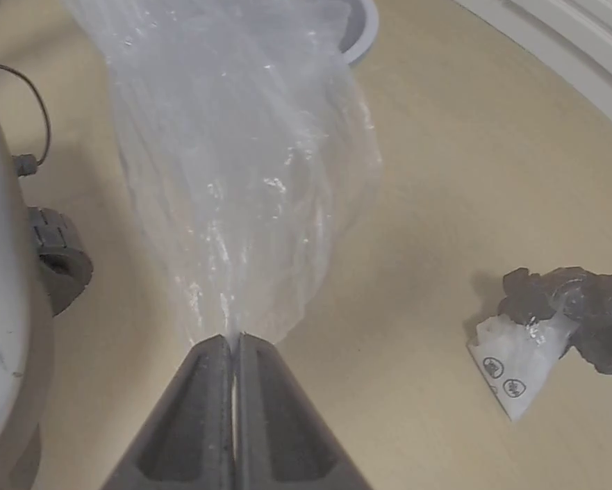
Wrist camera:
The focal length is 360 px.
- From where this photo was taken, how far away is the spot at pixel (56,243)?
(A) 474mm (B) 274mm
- B
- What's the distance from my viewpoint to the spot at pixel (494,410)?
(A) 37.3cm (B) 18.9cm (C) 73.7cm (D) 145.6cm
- A
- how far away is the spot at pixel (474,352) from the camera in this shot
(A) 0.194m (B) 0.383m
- B
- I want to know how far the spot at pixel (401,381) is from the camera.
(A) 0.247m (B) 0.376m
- B
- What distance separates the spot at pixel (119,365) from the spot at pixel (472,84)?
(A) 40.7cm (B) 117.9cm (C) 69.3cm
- C
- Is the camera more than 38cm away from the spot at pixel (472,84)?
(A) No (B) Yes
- B
